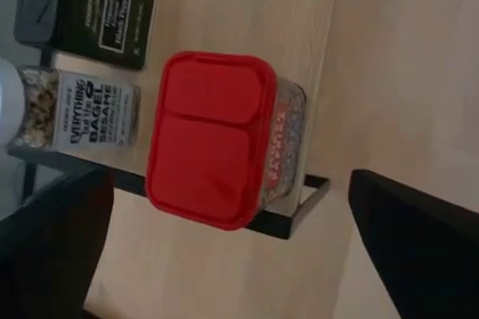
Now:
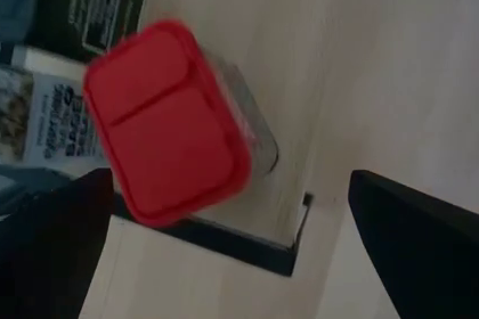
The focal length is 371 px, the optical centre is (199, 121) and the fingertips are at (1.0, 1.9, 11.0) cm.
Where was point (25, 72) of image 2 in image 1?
[52, 70]
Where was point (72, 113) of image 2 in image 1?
[93, 105]
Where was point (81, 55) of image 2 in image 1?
[99, 54]
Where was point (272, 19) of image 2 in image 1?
[268, 10]
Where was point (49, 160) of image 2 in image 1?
[75, 144]
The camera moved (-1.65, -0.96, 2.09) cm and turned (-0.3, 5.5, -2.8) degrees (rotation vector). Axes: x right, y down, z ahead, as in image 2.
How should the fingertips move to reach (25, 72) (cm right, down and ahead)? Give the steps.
Match in image 1: (52, 70)
Lens distortion: small
Corrected for the turn = (52, 70) rotated by (0.3, -5.5, 2.8) degrees = (12, 57)
Disparity in y = 57 - 72 = -15 px
Pixels from centre = 57 - 121 = -64 px
Depth = (focal length · move down - pixels from centre · move ahead) / disparity = (371 · (-0.96) - (-64) · 2.09) / (-15) = (-356.16 - (-133.76)) / (-15) = -222.4 / (-15) = 14.8 cm
Right of the camera = (x - centre x) · depth / focal length = (25 - 199) · 14.8 / 371 = -6.9 cm
Down from the camera = (y - centre y) · depth / focal length = (72 - 121) · 14.8 / 371 = -2.0 cm
Offset = (right, down, depth) - fingertips = (-6.9, -2.0, 14.8) - (1.0, 1.9, 11.0) = (-7.9, -3.9, 3.8) cm
If I closed now, would that point be between the fingertips? no
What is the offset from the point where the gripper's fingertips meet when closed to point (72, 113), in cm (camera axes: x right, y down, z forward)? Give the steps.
Match in image 1: (93, 105)
Lens distortion: small
Corrected for the turn = (93, 105) rotated by (0.3, -5.5, 2.8) degrees = (54, 96)
Disparity in x = 54 - 72 = -18 px
Pixels from centre = 54 - 199 = -145 px
Depth = (focal length · move right - pixels from centre · move ahead) / disparity = (371 · (-1.65) - (-145) · 2.09) / (-18) = (-612.15 - (-303.05)) / (-18) = -309.1 / (-18) = 17.2 cm
Right of the camera = (x - centre x) · depth / focal length = (72 - 199) · 17.2 / 371 = -5.9 cm
Down from the camera = (y - centre y) · depth / focal length = (113 - 121) · 17.2 / 371 = -0.4 cm
Offset = (right, down, depth) - fingertips = (-5.9, -0.4, 17.2) - (1.0, 1.9, 11.0) = (-6.9, -2.3, 6.2) cm
If I closed now, would that point be between the fingertips? no
